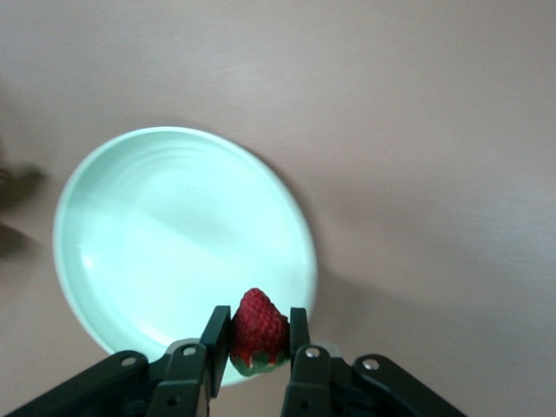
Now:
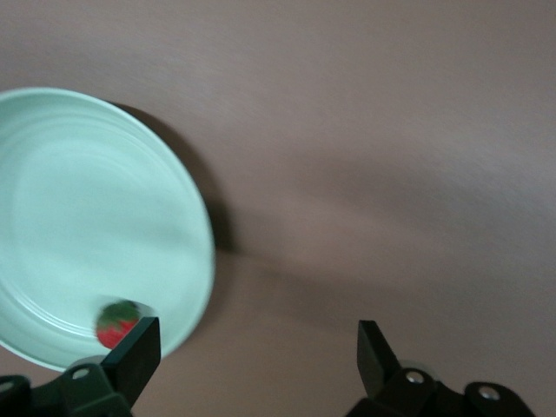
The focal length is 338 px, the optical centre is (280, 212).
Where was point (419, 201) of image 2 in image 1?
[504, 295]
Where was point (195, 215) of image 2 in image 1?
[296, 264]
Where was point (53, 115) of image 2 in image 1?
[188, 149]
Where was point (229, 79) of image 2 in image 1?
[355, 149]
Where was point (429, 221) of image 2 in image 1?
[510, 316]
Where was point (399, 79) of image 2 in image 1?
[514, 183]
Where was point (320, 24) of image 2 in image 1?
[452, 120]
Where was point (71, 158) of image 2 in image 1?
[192, 187]
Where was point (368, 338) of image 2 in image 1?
on the gripper
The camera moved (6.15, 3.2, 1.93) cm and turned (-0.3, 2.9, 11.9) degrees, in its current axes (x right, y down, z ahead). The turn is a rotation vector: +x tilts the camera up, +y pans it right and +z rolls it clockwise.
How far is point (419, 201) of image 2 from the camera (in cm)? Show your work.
In image 1: (504, 295)
Lens distortion: small
Without the rotation = (504, 295) rotated by (0.3, -2.9, -11.9) degrees = (492, 246)
Parallax in x = 492 − 419 = 73 px
Pixels from centre = 492 − 280 = 212 px
Depth = (focal length × move right − pixels from centre × move ahead) ÷ parallax = (338 × 6.15 − 212 × 1.93) ÷ 73 = (2078.7 − 409.16) ÷ 73 = 1669.54 ÷ 73 = 22.9 cm
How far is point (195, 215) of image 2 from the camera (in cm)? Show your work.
In image 1: (296, 264)
Lens distortion: small
Without the rotation = (296, 264) rotated by (0.3, -2.9, -11.9) degrees = (289, 259)
Parallax in x = 289 − 195 = 94 px
Pixels from centre = 289 − 280 = 9 px
Depth = (focal length × move right − pixels from centre × move ahead) ÷ parallax = (338 × 6.15 − 9 × 1.93) ÷ 94 = (2078.7 − 17.37) ÷ 94 = 2061.33 ÷ 94 = 21.9 cm
